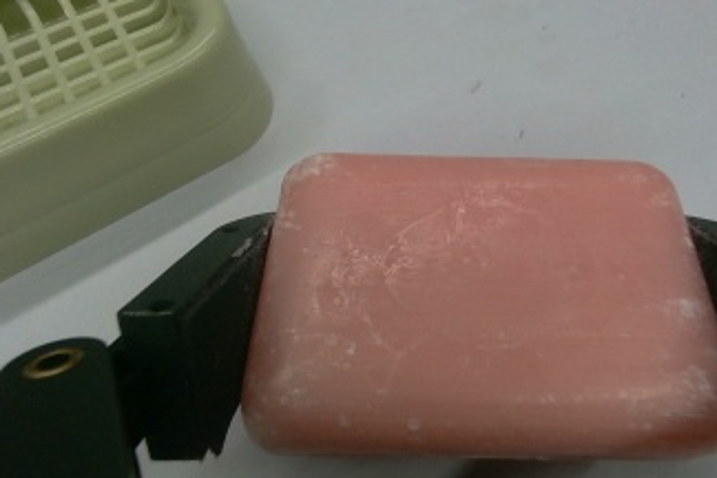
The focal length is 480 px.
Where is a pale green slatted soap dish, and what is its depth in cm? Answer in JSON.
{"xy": [116, 96], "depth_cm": 10.7}
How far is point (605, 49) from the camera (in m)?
0.156
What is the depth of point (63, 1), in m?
0.144
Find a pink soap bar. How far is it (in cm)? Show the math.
Pixel: (487, 319)
Endpoints: (259, 302), (713, 312)
Span in pixels = sqrt((713 - 259)^2 + (312 - 302)^2) = 454 px
Real span ≈ 7.2 cm
Distance = focal length * real span / span in pixels = 480 * 7.2 / 454 = 7.6 cm
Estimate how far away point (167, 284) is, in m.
0.067
